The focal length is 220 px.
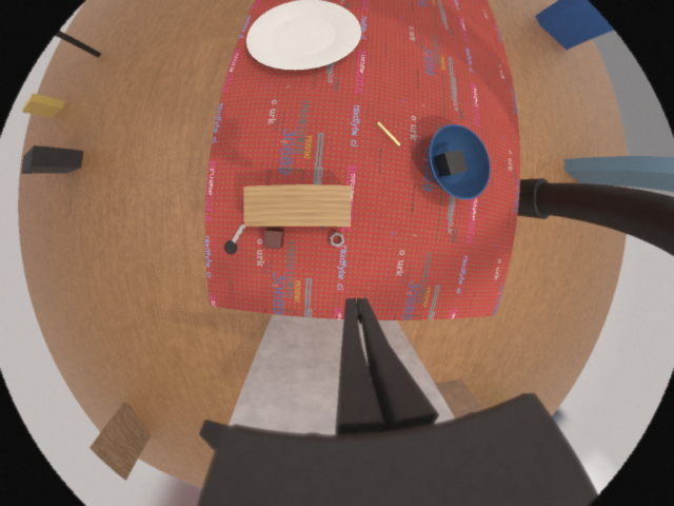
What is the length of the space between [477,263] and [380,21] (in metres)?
0.501

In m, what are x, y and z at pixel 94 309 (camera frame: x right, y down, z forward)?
(-1.916, 0.445, 0.940)

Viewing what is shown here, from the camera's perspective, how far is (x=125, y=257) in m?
0.892

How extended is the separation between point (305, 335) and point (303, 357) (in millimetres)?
145

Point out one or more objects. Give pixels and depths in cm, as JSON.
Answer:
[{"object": "bowl", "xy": [473, 157], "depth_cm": 29.9}, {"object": "nut", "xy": [337, 244], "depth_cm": 32.3}, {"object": "cube", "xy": [274, 238], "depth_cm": 30.1}, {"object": "block", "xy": [297, 206], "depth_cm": 26.8}, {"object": "plate", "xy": [303, 35], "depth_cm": 24.7}, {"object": "key", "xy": [232, 244], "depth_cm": 31.9}]

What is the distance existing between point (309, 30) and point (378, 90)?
17.8cm

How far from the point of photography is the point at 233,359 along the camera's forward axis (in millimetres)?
1058

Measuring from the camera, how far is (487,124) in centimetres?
30.2

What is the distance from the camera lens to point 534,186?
0.317 meters

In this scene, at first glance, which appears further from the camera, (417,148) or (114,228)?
(114,228)

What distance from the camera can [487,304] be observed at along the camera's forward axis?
0.378 metres

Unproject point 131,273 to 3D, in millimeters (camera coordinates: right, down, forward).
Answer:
(-1230, 123, 914)

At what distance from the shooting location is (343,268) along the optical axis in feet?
1.121

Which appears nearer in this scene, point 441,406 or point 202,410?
point 441,406

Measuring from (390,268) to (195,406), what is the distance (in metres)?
1.806

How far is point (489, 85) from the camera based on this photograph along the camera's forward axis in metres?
0.282

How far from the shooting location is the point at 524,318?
1154 millimetres

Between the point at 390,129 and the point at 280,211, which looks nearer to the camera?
the point at 280,211
